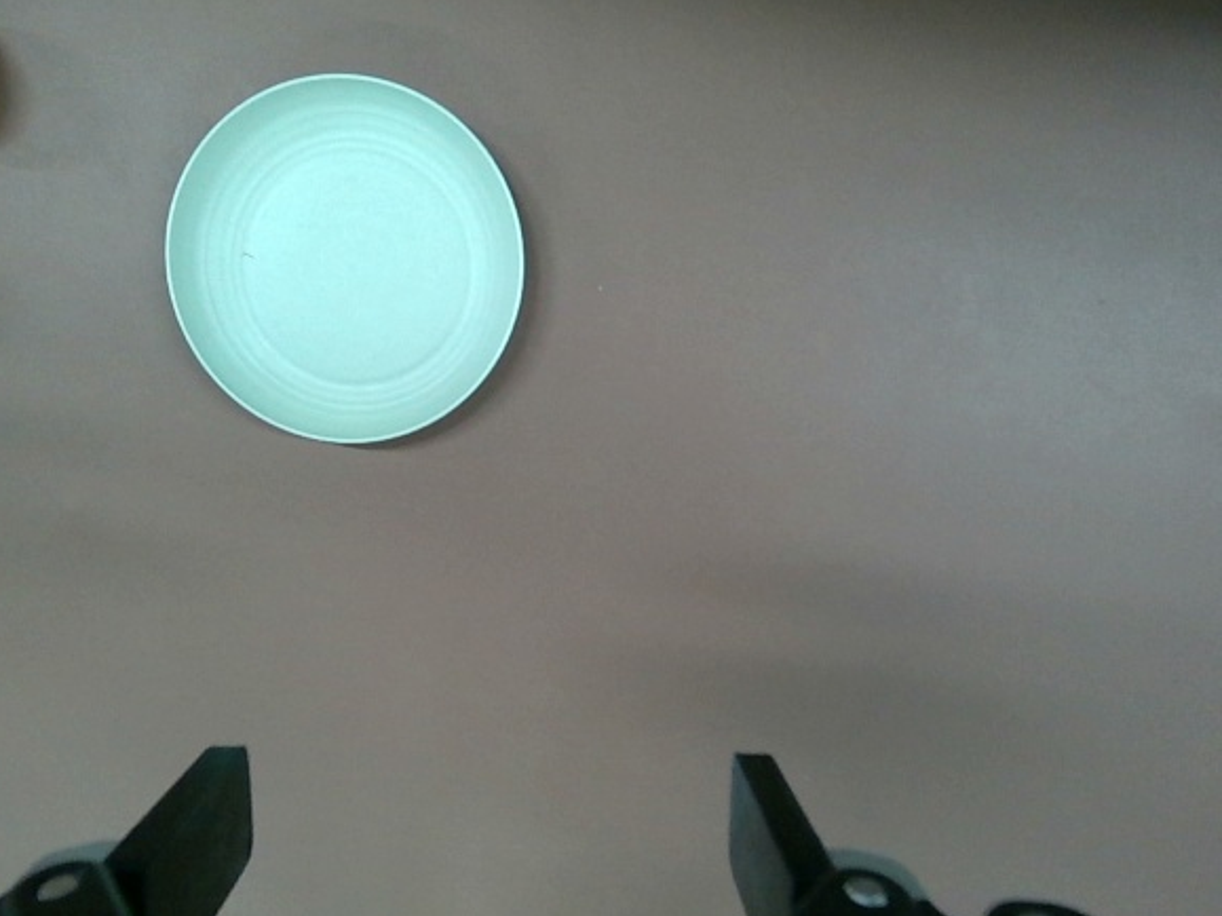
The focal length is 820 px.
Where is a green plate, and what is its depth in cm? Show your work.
Location: (345, 258)
Edges: (345, 74), (345, 444)
Span in the image = 444 - 74 = 370 px
Real span ~ 23.1 cm
Depth = focal length * real span / span in the image = 820 * 23.1 / 370 = 51.2 cm
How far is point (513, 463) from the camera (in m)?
0.558
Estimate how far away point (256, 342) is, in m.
0.541
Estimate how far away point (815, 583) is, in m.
0.567
